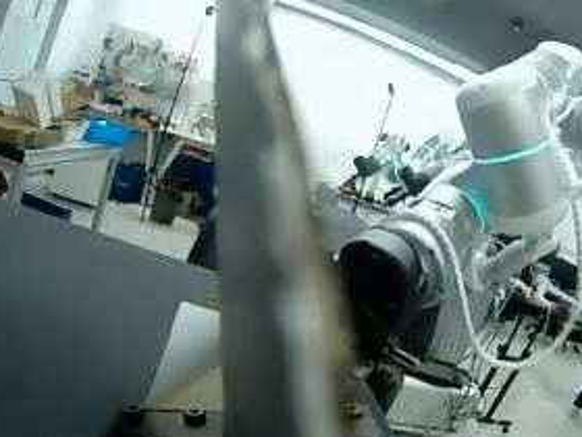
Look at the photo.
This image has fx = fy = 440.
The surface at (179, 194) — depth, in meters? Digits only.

3.71

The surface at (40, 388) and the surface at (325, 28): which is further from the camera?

surface at (325, 28)

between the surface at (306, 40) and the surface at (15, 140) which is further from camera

surface at (306, 40)

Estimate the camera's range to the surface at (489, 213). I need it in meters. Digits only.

0.48

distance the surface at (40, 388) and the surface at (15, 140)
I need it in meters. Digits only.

1.13

